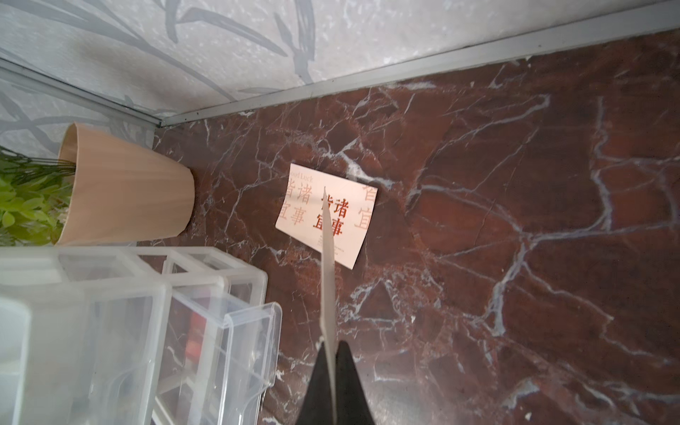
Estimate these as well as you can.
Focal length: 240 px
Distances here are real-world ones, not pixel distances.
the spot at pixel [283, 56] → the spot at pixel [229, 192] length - 23.6cm
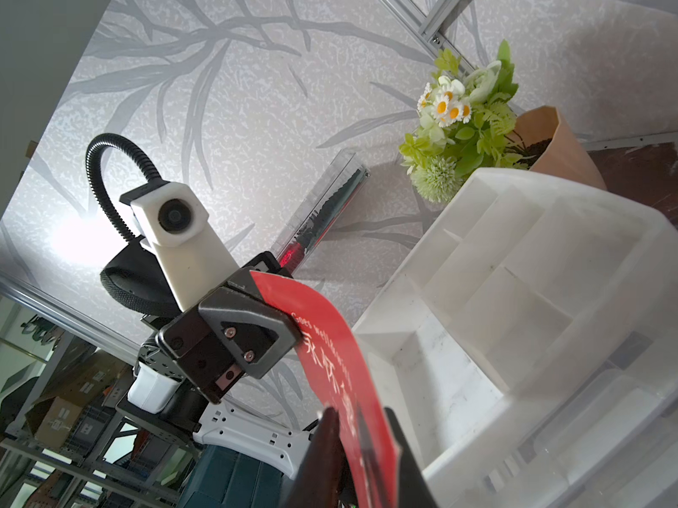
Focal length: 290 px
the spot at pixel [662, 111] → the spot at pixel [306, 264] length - 73.1cm
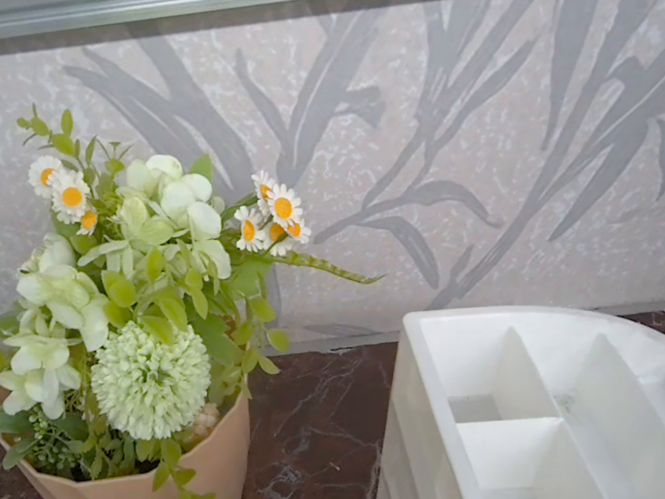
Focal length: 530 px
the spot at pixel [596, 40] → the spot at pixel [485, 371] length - 37.2cm
